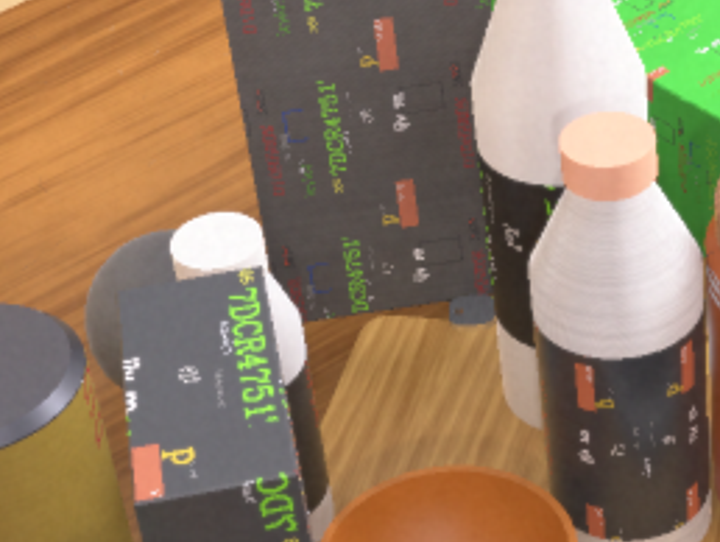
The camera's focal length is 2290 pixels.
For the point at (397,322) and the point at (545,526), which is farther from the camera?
the point at (397,322)

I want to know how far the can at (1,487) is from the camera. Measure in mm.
about 725 millimeters

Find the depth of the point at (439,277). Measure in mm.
about 905 millimeters

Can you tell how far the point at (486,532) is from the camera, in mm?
about 789 millimeters

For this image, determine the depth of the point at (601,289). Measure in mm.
about 713 millimeters

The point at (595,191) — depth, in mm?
about 701 millimeters

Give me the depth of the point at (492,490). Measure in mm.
about 784 millimeters

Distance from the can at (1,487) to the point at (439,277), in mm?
about 239 millimeters

